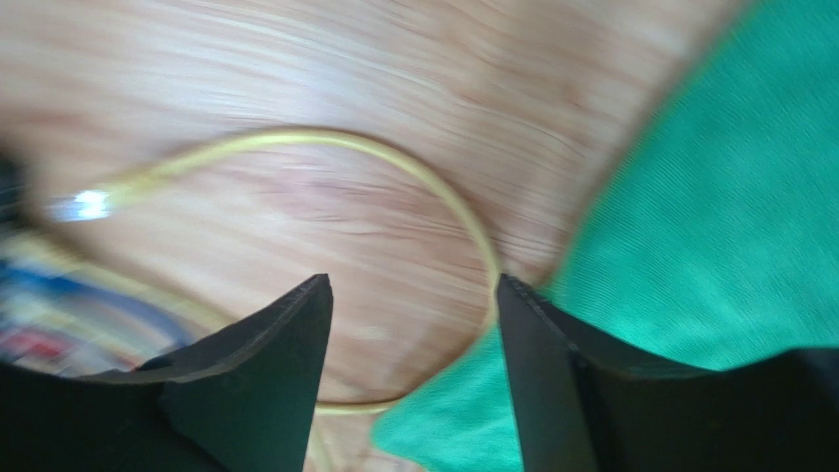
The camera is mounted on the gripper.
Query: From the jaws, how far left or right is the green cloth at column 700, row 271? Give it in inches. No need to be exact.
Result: 5 to the right
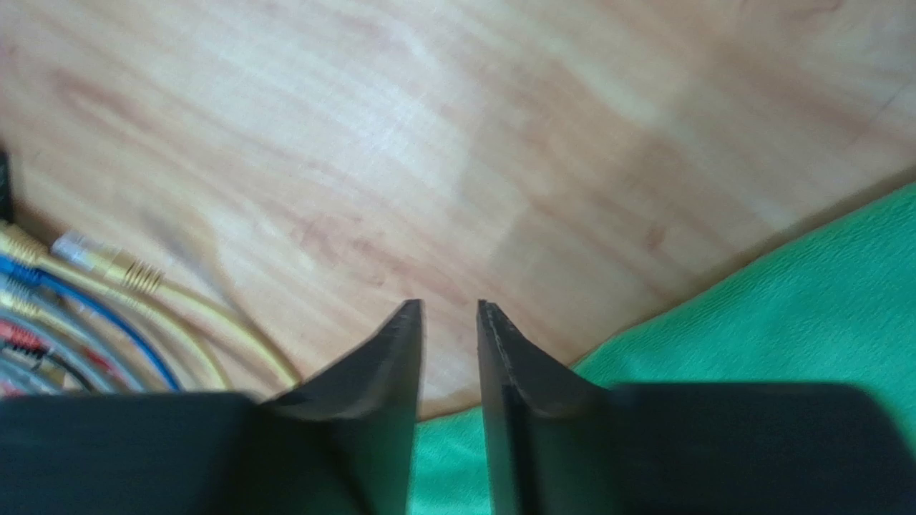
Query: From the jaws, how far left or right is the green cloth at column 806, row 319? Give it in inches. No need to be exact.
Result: 4 to the right
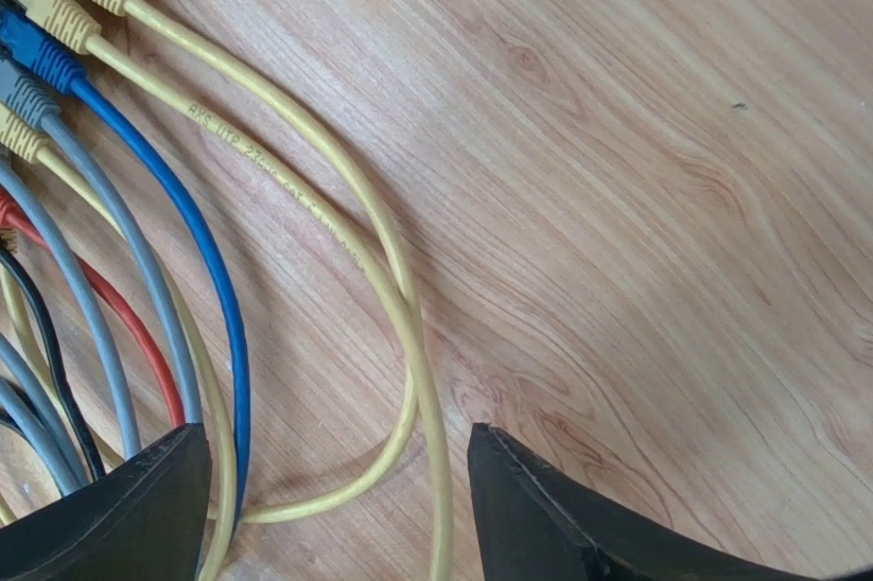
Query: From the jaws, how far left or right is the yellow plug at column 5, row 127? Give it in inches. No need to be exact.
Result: 5 to the left
